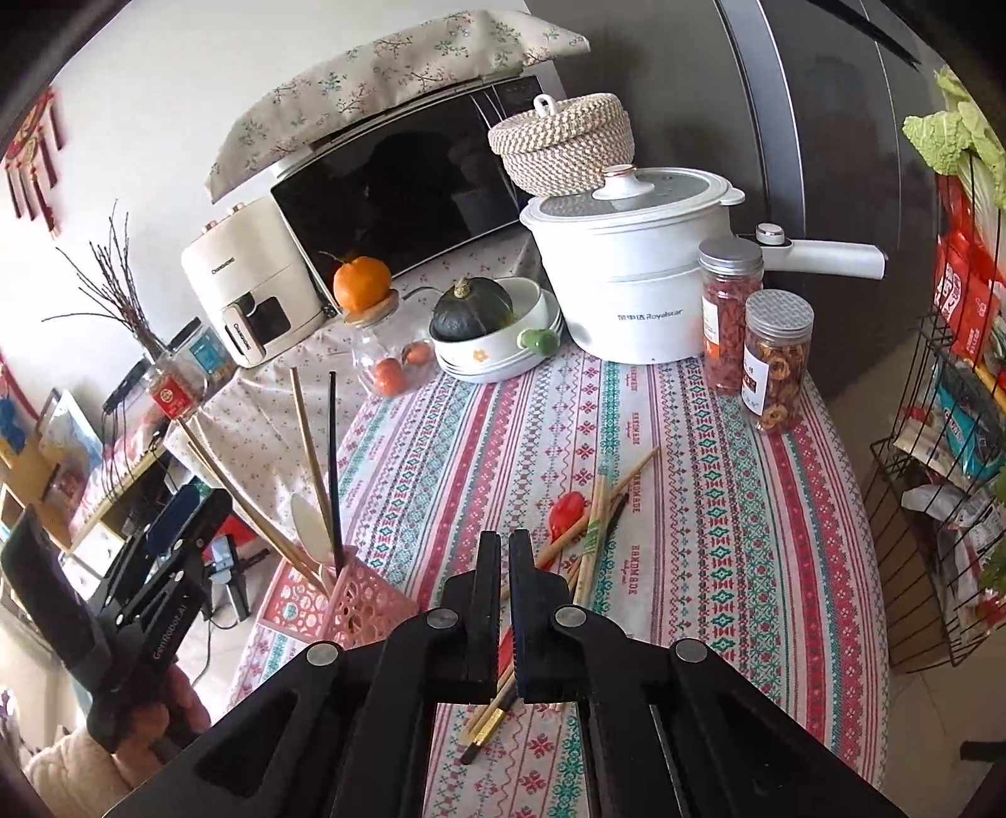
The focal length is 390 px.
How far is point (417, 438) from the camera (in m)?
0.458
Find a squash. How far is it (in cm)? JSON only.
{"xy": [476, 308], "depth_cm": 43.0}
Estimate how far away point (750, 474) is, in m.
0.279
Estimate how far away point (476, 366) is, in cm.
44.5
